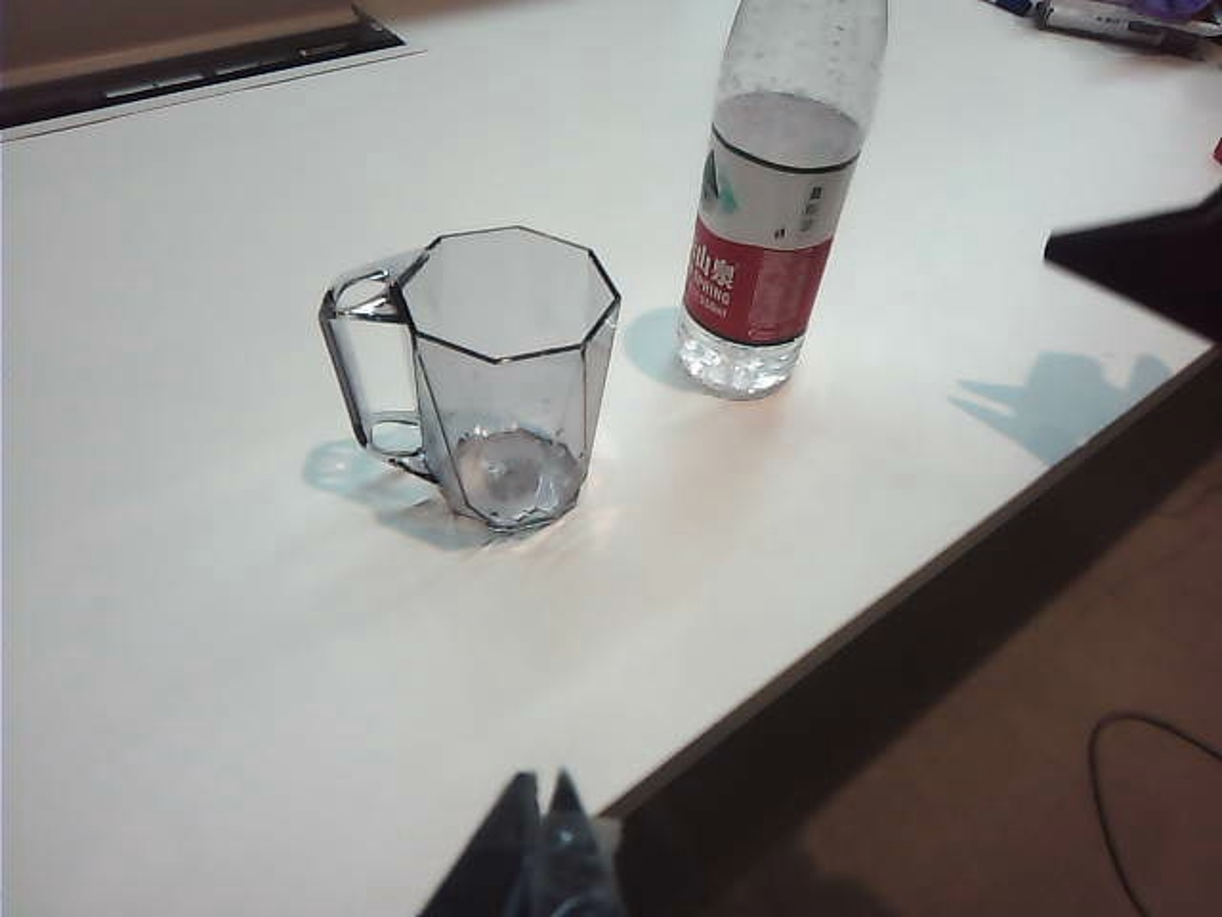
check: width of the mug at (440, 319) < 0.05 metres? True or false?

False.

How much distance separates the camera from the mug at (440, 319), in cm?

The mug at (440, 319) sits about 34 centimetres away.

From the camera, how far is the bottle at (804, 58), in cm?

That's 32 centimetres.

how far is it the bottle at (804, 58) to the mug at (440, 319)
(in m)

The distance is about 0.17 metres.

